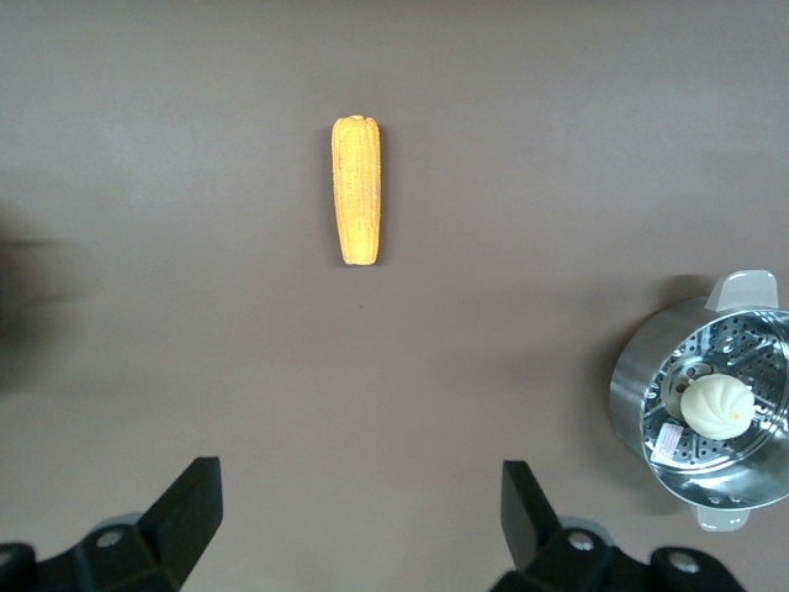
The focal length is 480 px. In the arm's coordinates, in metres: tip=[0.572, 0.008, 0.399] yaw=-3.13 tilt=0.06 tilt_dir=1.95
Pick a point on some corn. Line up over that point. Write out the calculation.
Corn: pixel (354, 135)
Going straight down, the gripper lands at: (378, 292)
Error right in the picture: about -0.020 m
Error up in the picture: about 0.168 m
Picture right, in the arm's axes = (cos(yaw), sin(yaw)) = (cos(-3.13), sin(-3.13)) = (-1.000, -0.012)
Picture up, in the arm's axes = (-sin(yaw), cos(yaw)) = (0.012, -1.000)
Move = error right * picture right + error up * picture up = -0.020 * (-1.000, -0.012) + 0.168 * (0.012, -1.000) = (0.022, -0.168) m
Goal = tip + move = (0.572, 0.008) + (0.022, -0.168) = (0.594, -0.160) m
Length of the move = sqrt(0.022^2 + (-0.168)^2) = 0.169 m
Lined up before moving (within 0.02 m)? 0.169 >= 0.02, so no
